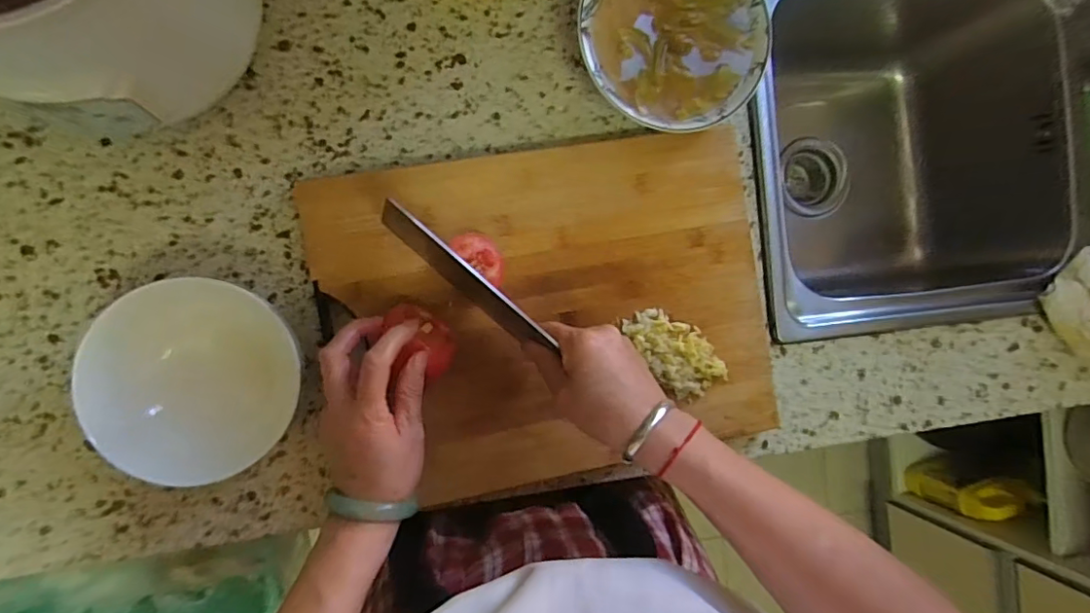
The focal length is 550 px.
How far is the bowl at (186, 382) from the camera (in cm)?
43.8
